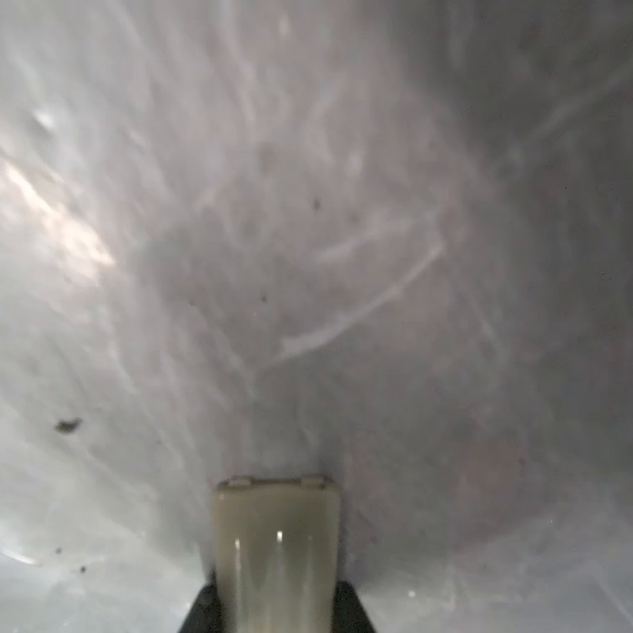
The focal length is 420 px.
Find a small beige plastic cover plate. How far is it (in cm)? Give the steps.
Location: (273, 519)
Opposite edges: (219, 594), (333, 594)
Apparent size = 333 - 219 = 114 px
Actual size ≈ 2.3 cm
Depth = focal length * actual size / apparent size = 420 * 2.3 / 114 = 8.5 cm
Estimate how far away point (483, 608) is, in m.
0.105
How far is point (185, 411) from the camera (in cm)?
7.0
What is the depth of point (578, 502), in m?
0.086
